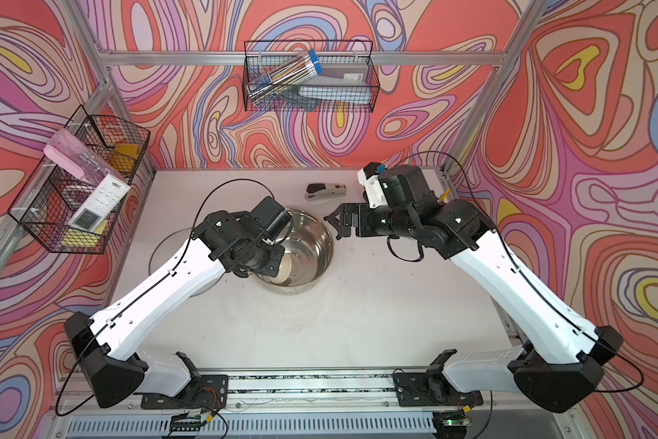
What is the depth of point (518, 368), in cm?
46.4
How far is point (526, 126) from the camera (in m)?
0.86
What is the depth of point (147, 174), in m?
1.24
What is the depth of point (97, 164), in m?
0.75
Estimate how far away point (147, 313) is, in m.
0.41
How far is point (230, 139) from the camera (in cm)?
116.2
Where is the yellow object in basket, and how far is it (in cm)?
(123, 157), 79.0 cm
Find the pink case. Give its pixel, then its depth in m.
(86, 161), 0.734 m
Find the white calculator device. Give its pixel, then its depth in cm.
(90, 214), 70.4 cm
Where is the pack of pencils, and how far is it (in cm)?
(308, 66), 79.1 cm
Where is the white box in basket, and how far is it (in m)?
(344, 82), 0.900 m
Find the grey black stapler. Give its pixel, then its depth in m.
(314, 191), 1.103 m
